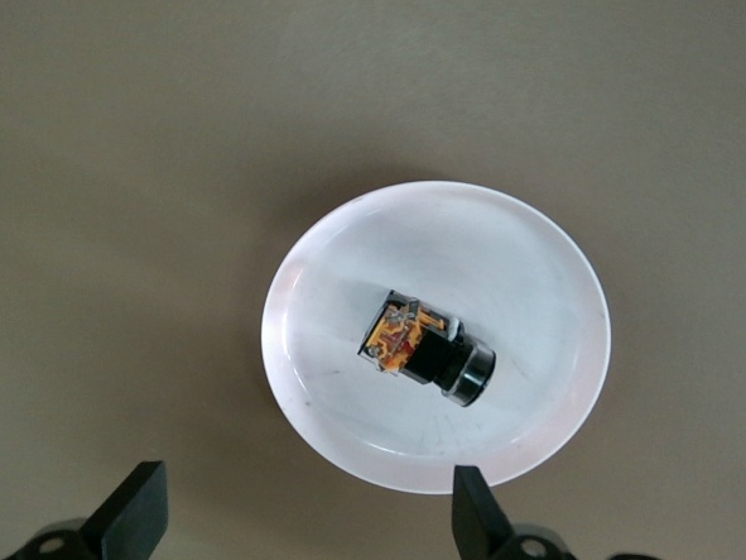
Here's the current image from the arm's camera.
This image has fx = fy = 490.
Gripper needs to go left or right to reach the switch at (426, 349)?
I'd say right.
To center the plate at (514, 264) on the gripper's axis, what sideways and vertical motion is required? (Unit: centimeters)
The gripper should go 10.0 centimeters to the right and 6.7 centimeters up.
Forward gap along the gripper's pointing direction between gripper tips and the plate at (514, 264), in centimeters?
I'd say 10.0 centimeters.
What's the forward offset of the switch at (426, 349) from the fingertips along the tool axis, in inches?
Something like 3.5 inches.
